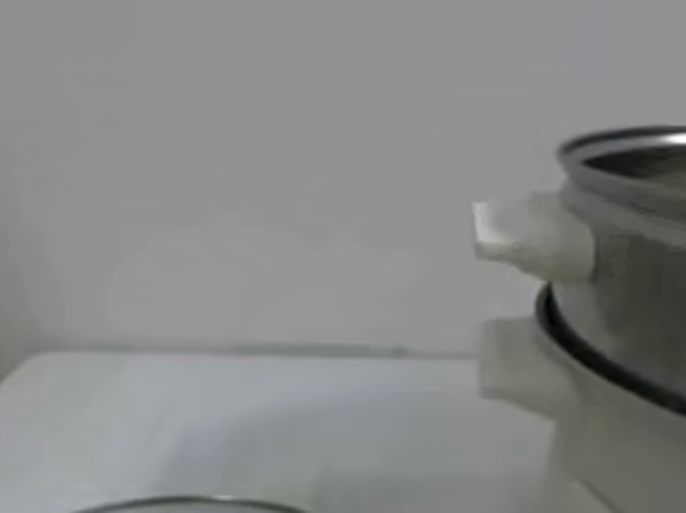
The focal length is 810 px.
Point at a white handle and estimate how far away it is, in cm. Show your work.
Location: (534, 238)
Edges: (477, 238), (590, 238)
Size in the image = 590 - 477 = 113 px
Real size: about 4.3 cm
Distance from the camera = focal length * real size / size in the image = 810 * 4.3 / 113 = 30.8 cm
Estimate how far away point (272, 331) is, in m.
0.72
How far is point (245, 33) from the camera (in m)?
0.64
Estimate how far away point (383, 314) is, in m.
0.71
